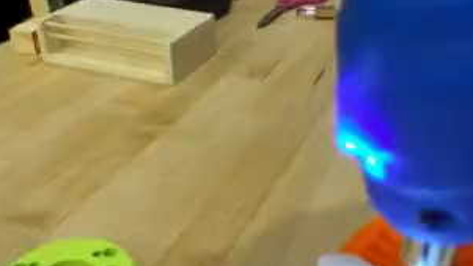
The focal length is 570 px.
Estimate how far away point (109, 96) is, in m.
0.630
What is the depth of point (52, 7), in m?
0.742
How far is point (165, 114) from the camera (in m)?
0.602
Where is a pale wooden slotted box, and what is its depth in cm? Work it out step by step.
Pixel: (140, 41)
Endpoints: (42, 27), (214, 52)
Span in the image = sqrt((214 - 42)^2 + (52 - 27)^2) = 174 px
Actual span ≈ 21.1 cm
Depth = focal length * actual span / span in the image = 570 * 21.1 / 174 = 69.1 cm
